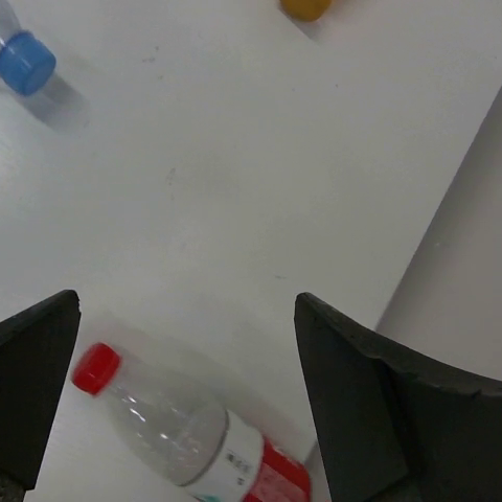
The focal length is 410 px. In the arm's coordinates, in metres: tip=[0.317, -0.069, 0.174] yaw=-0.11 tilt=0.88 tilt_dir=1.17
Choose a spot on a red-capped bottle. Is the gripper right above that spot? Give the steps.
Red-capped bottle: at (170, 429)
Spot straight below the gripper: (121, 265)
Offset right in the picture ~ 0.032 m
Offset up in the picture ~ -0.119 m
Picture right, in the arm's axes = (cos(yaw), sin(yaw)) = (cos(-0.11), sin(-0.11)) = (0.994, -0.110)
Picture up, in the arm's axes = (-sin(yaw), cos(yaw)) = (0.110, 0.994)
Move = offset right * picture right + offset up * picture up = 0.032 * (0.994, -0.110) + (-0.119) * (0.110, 0.994) = (0.019, -0.122) m
New position = tip + move = (0.317, -0.069) + (0.019, -0.122) = (0.336, -0.191) m
Length of the move = sqrt(0.019**2 + (-0.122)**2) = 0.123 m
Lined up (within 0.02 m)? 0.123 >= 0.02, so no
